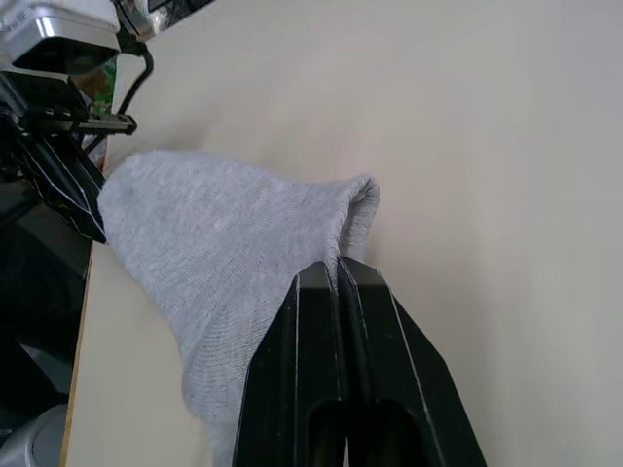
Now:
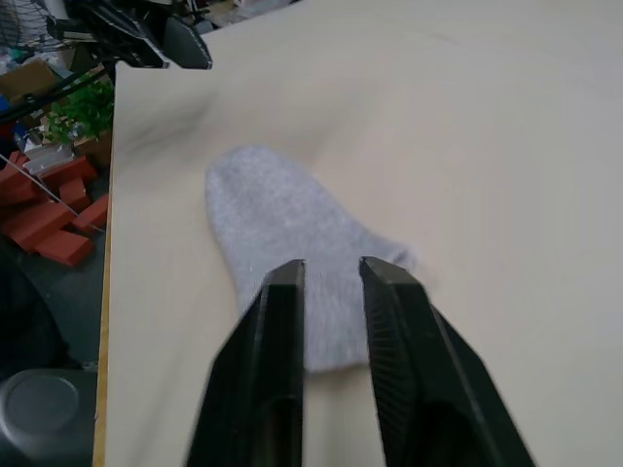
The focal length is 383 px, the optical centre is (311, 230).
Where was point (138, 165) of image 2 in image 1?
hidden
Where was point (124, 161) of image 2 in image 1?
hidden
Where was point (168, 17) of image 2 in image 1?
moved
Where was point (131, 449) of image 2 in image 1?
out of view
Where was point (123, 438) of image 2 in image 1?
out of view
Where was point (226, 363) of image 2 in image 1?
on the gripper
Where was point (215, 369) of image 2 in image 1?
on the gripper
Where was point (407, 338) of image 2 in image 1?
on the gripper
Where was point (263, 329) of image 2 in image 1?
on the gripper
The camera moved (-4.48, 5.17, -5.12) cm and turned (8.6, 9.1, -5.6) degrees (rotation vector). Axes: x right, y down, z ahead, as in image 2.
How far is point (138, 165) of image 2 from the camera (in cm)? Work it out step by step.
Match in image 1: hidden, so can't triangulate
Depth ≈ 35.9 cm
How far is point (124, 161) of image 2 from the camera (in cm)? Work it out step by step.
Match in image 1: hidden, so can't triangulate
Depth ≈ 37.0 cm
